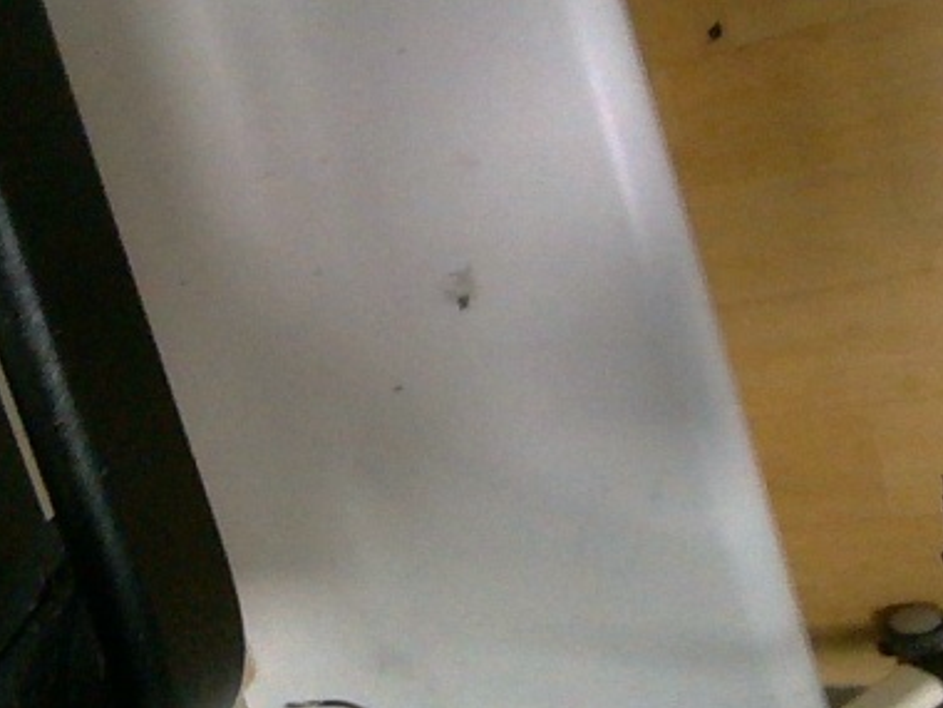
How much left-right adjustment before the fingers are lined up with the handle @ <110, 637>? 3.6 cm left.
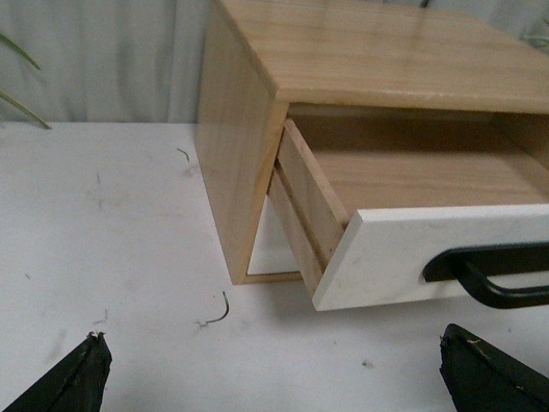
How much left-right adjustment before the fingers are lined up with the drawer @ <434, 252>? 11.0 cm right.
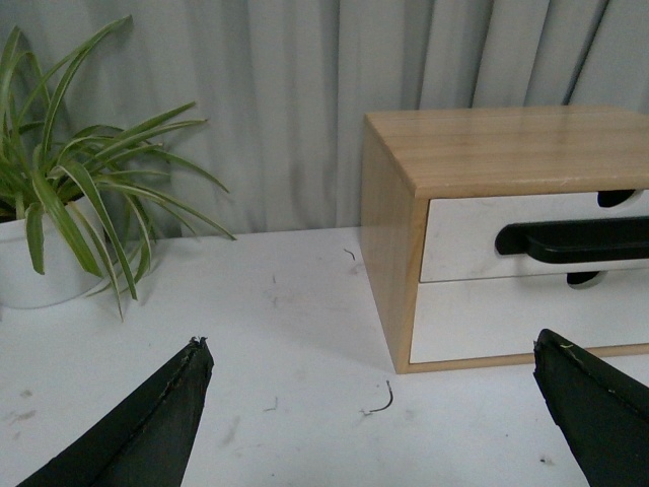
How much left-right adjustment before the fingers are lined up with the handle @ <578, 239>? 19.5 cm right.
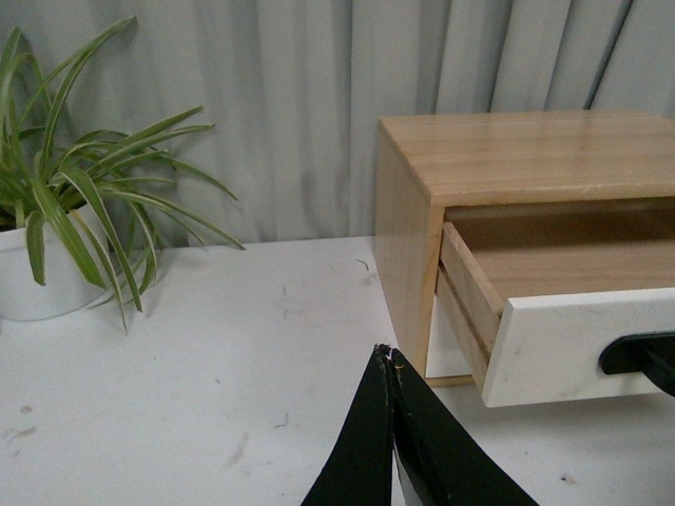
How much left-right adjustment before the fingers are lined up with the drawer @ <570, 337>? 11.6 cm right.
